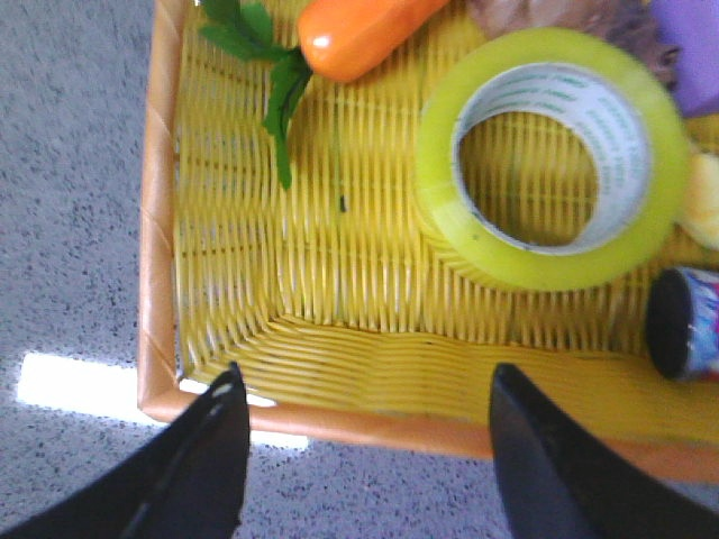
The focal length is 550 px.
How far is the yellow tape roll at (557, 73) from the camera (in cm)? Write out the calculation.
Real size ≈ 11.1 cm
Opposite edges: (417, 151), (686, 167)
Size in the image = √((686 - 417)² + (167 - 151)²) = 269 px
Distance from the camera = focal length · real size / size in the image = 550 · 11.1 / 269 = 22.7 cm
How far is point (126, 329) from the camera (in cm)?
28.2
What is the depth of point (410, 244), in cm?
27.5
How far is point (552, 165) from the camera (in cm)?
27.7
